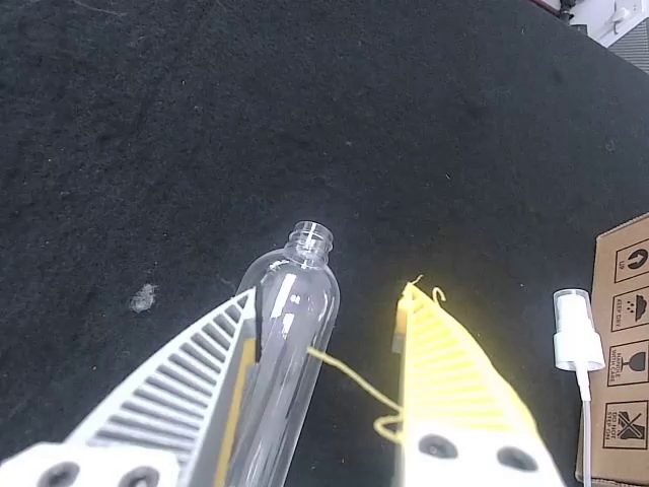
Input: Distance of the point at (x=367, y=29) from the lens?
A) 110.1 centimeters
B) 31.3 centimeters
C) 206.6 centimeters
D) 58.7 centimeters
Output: B
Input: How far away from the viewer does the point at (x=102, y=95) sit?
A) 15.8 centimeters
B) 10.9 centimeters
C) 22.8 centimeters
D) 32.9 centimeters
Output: C
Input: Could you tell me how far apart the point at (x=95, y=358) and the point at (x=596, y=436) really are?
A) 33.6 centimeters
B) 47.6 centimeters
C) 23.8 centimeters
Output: C
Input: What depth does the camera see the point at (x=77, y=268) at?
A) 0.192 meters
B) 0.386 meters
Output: A
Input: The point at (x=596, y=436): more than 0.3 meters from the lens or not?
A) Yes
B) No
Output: B
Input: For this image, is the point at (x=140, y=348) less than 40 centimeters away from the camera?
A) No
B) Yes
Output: B
